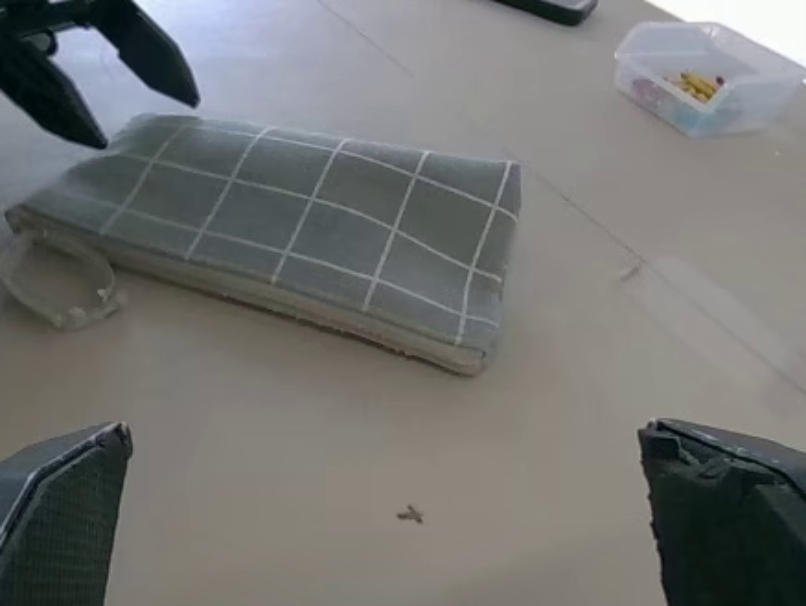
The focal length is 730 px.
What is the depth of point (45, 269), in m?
0.324
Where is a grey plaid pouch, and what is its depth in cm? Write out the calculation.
Location: (368, 240)
Edges: (41, 190), (504, 270)
Span in the image = √((504 − 41)² + (270 − 190)²) = 470 px
Actual span ≈ 22.2 cm
Depth = focal length × actual span / span in the image = 730 × 22.2 / 470 = 34.5 cm
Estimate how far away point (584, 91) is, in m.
0.567
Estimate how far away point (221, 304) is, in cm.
32.6
